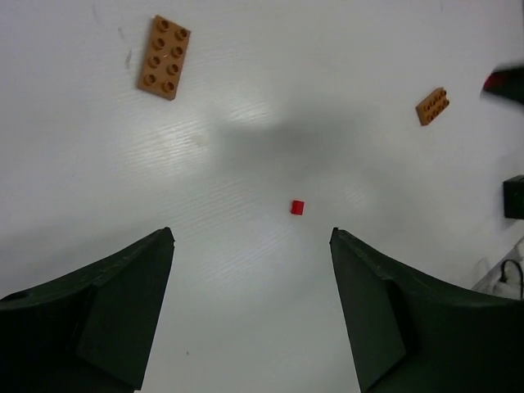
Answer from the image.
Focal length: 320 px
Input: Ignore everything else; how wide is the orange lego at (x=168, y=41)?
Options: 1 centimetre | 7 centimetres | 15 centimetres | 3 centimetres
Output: 3 centimetres
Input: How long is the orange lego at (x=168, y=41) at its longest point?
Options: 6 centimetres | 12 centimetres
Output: 6 centimetres
